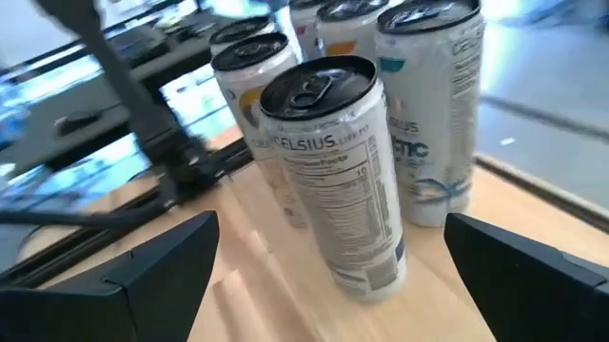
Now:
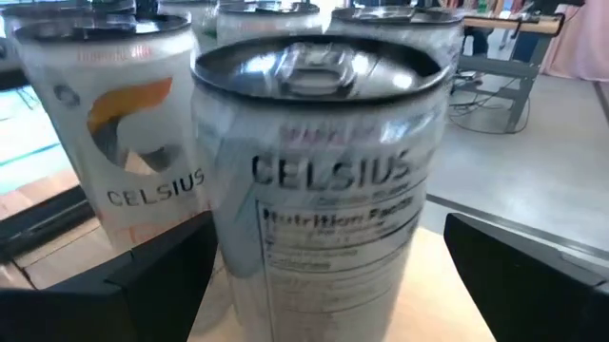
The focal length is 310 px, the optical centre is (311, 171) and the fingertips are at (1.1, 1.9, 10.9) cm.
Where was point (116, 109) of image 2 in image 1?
[249, 99]
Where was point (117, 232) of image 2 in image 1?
[258, 161]
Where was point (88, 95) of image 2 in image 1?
[238, 94]
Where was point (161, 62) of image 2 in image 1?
[267, 72]
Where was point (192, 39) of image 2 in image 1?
[289, 51]
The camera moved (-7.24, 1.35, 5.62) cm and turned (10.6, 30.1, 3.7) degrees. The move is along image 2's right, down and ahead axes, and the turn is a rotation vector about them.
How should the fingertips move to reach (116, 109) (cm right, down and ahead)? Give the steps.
Same point in image 1: (249, 99)
Lens distortion: small
Corrected for the turn = (249, 99) rotated by (-10.6, -30.1, -3.7) degrees = (38, 158)
Shift in x = 38 - 116 = -78 px
Pixels from centre = 38 - 311 = -273 px
Depth = (focal length × move right - pixels from centre × move ahead) / shift = (310 × (-7.24) - (-273) × 5.62) / (-78) = (-2244.4 - (-1534.26)) / (-78) = -710.14 / (-78) = 9.1 cm
Right of the camera = (x - centre x) × depth / focal length = (116 - 311) × 9.1 / 310 = -5.7 cm
Down from the camera = (y - centre y) × depth / focal length = (109 - 171) × 9.1 / 310 = -1.8 cm
From the fingertips = (right, down, depth) - fingertips = (-5.7, -1.8, 9.1) - (1.1, 1.9, 10.9) = (-6.8, -3.7, -1.8) cm
Between the fingers? no
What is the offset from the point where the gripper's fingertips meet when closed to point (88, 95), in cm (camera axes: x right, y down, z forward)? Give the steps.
Same point in image 1: (238, 94)
Lens distortion: small
Corrected for the turn = (238, 94) rotated by (-10.6, -30.1, -3.7) degrees = (20, 151)
Shift in x = 20 - 88 = -68 px
Pixels from centre = 20 - 311 = -291 px
Depth = (focal length × move right - pixels from centre × move ahead) / shift = (310 × (-7.24) - (-291) × 5.62) / (-68) = (-2244.4 - (-1635.42)) / (-68) = -608.98 / (-68) = 9.0 cm
Right of the camera = (x - centre x) × depth / focal length = (88 - 311) × 9.0 / 310 = -6.5 cm
Down from the camera = (y - centre y) × depth / focal length = (95 - 171) × 9.0 / 310 = -2.2 cm
From the fingertips = (right, down, depth) - fingertips = (-6.5, -2.2, 9.0) - (1.1, 1.9, 10.9) = (-7.6, -4.1, -1.9) cm
Between the fingers? no
